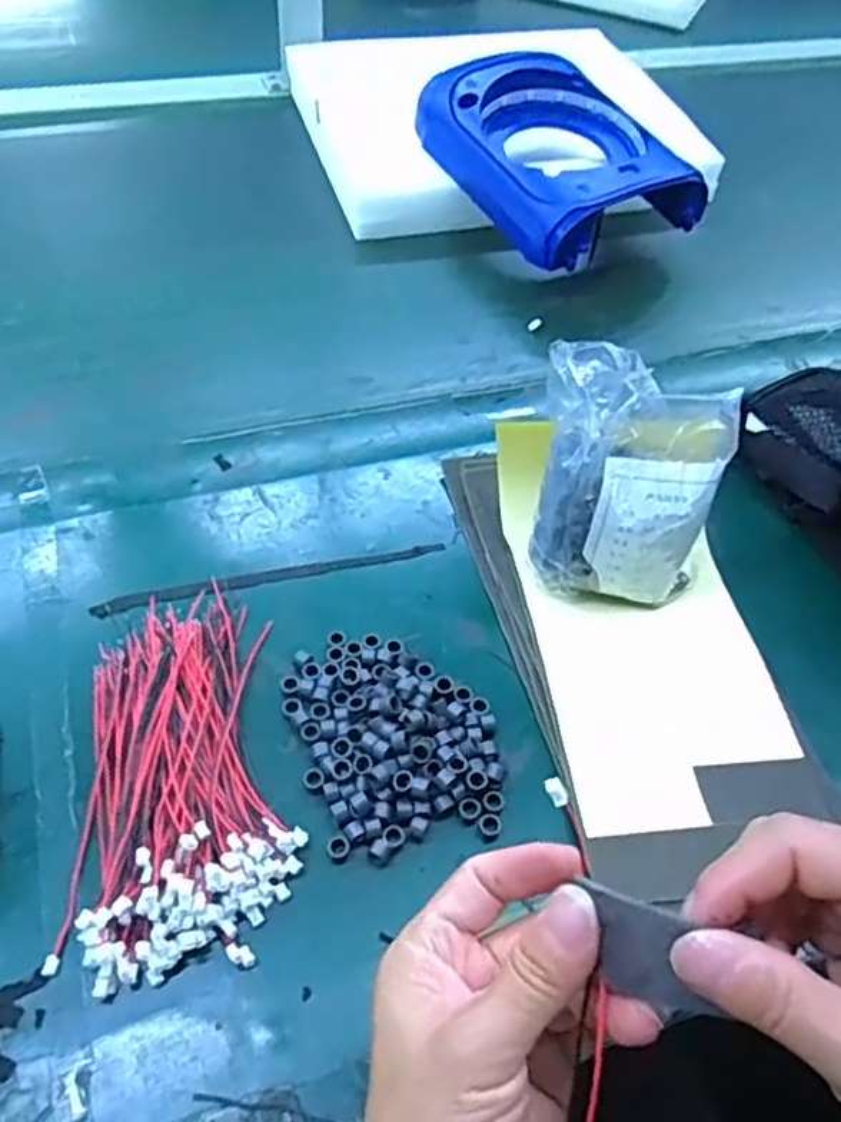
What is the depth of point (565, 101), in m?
0.69
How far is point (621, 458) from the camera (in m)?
0.42
